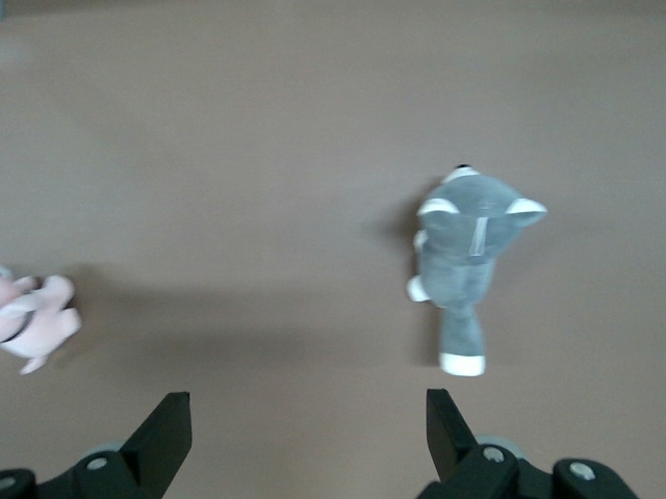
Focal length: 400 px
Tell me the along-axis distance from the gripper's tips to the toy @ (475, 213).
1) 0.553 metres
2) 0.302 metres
2
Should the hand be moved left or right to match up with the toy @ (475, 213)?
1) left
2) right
2
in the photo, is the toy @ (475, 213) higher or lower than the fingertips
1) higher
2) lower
1
